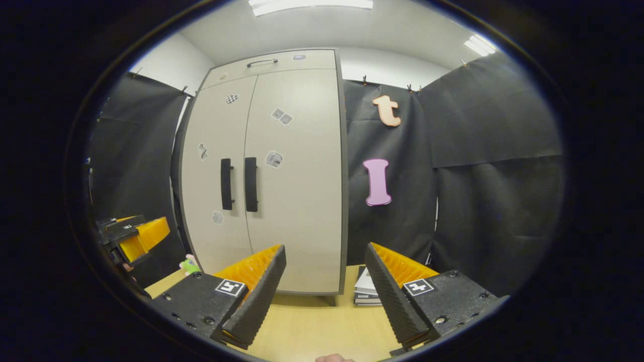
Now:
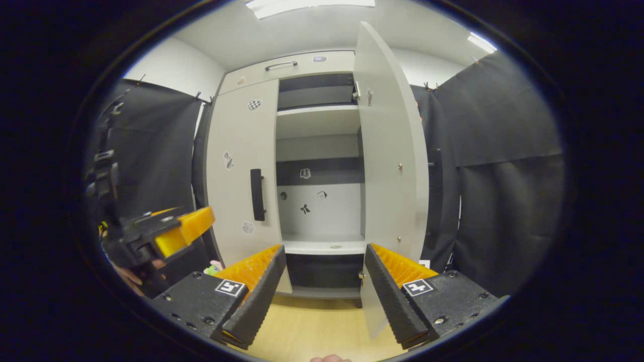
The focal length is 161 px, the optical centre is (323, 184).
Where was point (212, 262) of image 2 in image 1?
[187, 256]
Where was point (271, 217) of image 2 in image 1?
[239, 208]
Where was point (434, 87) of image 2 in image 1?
[417, 89]
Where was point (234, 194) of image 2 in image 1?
[206, 185]
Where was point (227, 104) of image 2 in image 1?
[207, 98]
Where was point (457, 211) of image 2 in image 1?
[433, 212]
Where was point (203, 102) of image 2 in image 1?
[188, 96]
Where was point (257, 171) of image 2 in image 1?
[227, 160]
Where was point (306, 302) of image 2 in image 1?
[278, 298]
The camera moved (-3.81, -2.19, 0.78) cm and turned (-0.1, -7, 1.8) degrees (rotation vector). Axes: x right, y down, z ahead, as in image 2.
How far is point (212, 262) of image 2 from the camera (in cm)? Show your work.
In image 1: (187, 256)
Lens distortion: too large to triangulate
Depth by eye ≈ 64.7 cm
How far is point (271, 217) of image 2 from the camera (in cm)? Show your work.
In image 1: (239, 208)
Lens distortion: too large to triangulate
Depth by eye ≈ 41.0 cm
